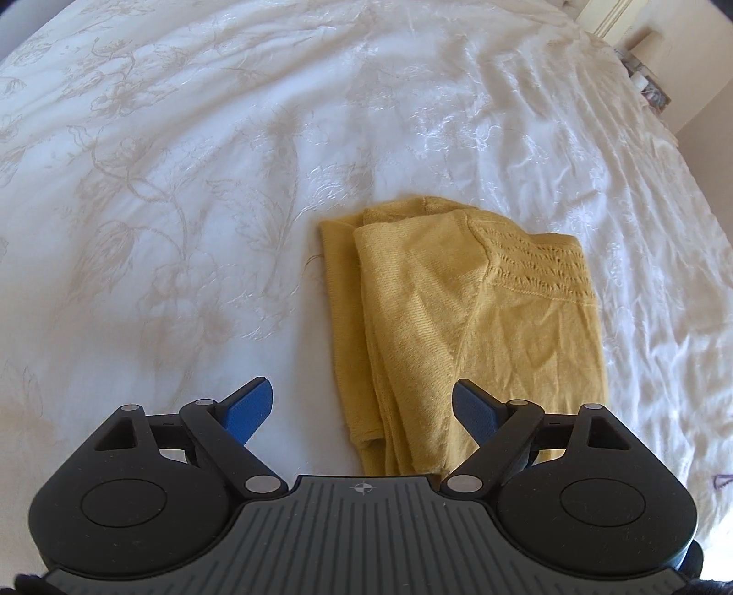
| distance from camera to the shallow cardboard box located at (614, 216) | Shallow cardboard box not found. |
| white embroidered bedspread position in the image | (183, 182) |
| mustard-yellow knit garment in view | True. |
